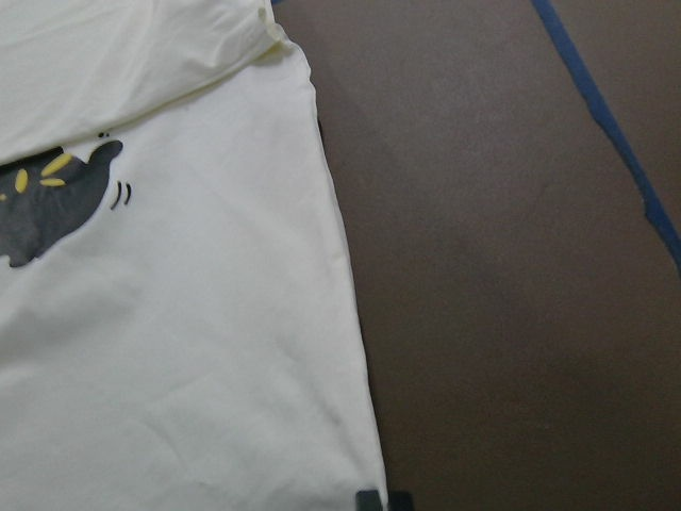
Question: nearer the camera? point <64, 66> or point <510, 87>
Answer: Point <510, 87>

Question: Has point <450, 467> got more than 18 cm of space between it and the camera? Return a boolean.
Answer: True

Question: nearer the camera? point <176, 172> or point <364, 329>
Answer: Point <364, 329>

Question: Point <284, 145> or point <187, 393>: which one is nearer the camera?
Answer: Point <187, 393>

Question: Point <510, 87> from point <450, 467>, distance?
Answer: About 22.2 cm

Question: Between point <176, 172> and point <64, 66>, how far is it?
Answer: About 17.8 cm

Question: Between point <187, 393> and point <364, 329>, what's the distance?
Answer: About 10.9 cm

